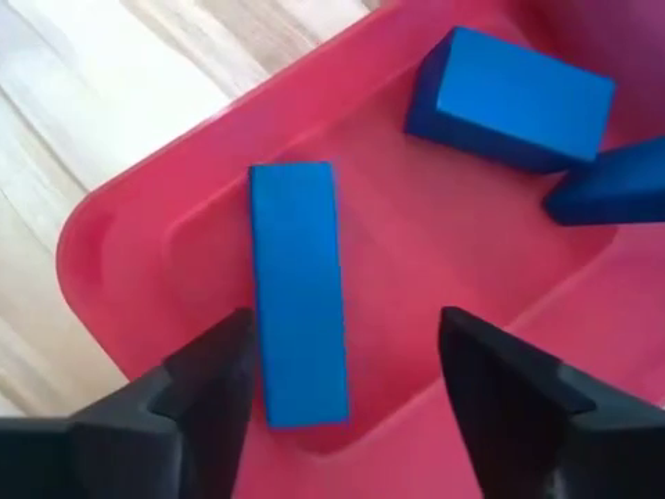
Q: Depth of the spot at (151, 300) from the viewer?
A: Roughly 16.0 cm
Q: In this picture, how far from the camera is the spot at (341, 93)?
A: Roughly 17.1 cm
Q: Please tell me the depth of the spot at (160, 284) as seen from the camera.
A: Roughly 16.0 cm
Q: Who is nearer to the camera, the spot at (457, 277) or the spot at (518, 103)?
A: The spot at (518, 103)
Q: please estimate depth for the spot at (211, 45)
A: Roughly 16.3 cm
